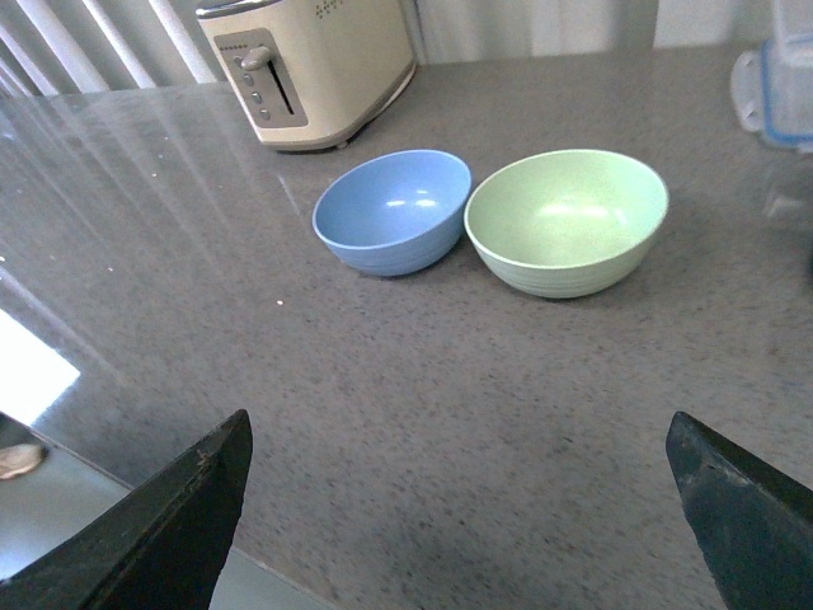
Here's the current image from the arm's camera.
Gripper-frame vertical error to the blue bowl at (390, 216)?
0.086 meters down.
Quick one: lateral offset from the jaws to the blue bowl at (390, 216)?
0.024 meters left.
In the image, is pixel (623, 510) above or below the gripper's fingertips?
Below.
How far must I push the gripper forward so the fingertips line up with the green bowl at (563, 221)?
0.301 meters.
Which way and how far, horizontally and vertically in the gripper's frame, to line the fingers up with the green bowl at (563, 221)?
0.113 meters right; 0.067 meters down.
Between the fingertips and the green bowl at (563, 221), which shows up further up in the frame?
The green bowl at (563, 221).
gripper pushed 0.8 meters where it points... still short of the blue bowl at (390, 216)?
No.
